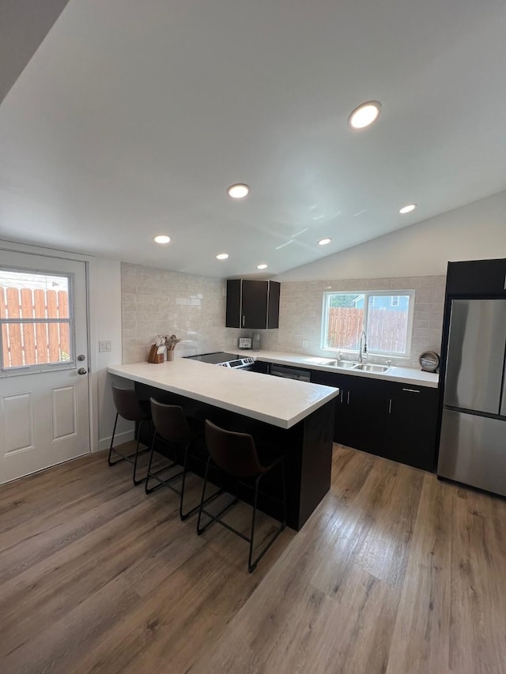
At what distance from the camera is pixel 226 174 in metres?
1.72

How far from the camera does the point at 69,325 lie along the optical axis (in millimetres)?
2604

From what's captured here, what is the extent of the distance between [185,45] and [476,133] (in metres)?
1.84

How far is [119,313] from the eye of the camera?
2.93 metres

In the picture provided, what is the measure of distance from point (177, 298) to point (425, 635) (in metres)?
3.37

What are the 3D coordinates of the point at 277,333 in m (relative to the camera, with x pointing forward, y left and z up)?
(4.39, -0.38, 0.05)

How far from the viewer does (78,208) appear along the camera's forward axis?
185 cm

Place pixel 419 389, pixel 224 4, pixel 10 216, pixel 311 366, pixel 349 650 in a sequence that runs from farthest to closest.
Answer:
1. pixel 311 366
2. pixel 419 389
3. pixel 10 216
4. pixel 349 650
5. pixel 224 4

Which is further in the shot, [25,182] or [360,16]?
[25,182]

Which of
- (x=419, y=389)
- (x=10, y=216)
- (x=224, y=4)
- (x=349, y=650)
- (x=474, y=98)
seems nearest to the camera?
(x=224, y=4)

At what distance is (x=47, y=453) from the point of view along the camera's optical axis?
2539mm

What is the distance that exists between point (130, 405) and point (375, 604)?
210cm

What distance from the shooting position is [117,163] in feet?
4.89

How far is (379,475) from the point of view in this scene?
2596mm

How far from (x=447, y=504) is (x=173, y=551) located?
2.10m

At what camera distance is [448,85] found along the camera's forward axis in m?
1.35

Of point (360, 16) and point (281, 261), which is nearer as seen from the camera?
point (360, 16)

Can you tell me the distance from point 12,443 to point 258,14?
125 inches

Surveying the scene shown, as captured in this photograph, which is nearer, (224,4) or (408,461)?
(224,4)

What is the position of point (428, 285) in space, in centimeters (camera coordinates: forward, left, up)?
(307, -194, 57)

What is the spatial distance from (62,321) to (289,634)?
9.04 ft

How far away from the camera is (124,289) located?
296 centimetres

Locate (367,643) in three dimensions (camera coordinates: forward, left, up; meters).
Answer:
(1.26, -0.52, -1.39)
